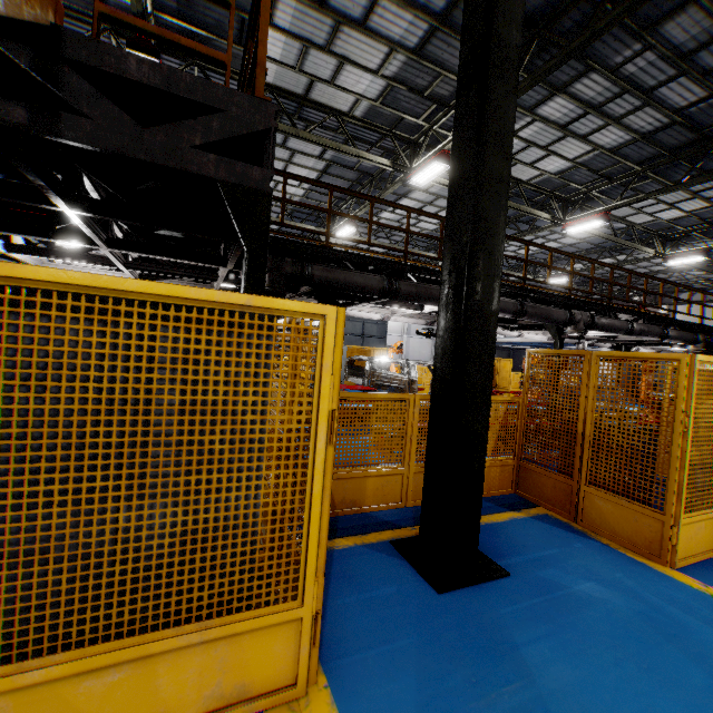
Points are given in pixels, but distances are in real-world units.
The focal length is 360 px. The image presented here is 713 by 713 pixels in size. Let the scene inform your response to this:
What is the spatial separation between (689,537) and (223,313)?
523 centimetres

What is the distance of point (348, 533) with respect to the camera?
3.92 meters

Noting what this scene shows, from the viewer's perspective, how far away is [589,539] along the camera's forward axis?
421 centimetres

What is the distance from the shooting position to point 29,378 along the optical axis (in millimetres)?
1585

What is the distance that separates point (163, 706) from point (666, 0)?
1213 cm

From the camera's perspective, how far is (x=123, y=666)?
1.70 metres

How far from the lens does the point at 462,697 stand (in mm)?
2119

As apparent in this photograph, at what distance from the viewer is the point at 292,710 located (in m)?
1.97

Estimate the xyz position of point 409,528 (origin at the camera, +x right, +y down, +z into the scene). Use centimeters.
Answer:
(61, 200, 413)

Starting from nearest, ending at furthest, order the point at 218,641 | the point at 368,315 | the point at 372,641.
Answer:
1. the point at 218,641
2. the point at 372,641
3. the point at 368,315

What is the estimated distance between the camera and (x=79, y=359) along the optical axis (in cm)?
158

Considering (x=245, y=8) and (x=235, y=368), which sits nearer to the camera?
(x=235, y=368)

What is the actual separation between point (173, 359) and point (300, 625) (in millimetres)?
1673

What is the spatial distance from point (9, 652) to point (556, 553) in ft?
14.5

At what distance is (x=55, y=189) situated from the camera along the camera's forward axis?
3852mm

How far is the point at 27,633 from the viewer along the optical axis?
163 centimetres

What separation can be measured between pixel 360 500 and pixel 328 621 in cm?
184

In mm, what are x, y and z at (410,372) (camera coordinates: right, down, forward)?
(1537, 459, 10141)

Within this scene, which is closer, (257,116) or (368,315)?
(257,116)

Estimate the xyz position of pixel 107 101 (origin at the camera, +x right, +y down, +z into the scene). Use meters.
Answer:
(-1.92, -1.96, 2.75)

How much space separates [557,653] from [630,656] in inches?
20.8

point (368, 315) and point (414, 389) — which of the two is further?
point (368, 315)

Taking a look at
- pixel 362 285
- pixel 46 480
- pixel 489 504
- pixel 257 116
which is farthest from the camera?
pixel 362 285
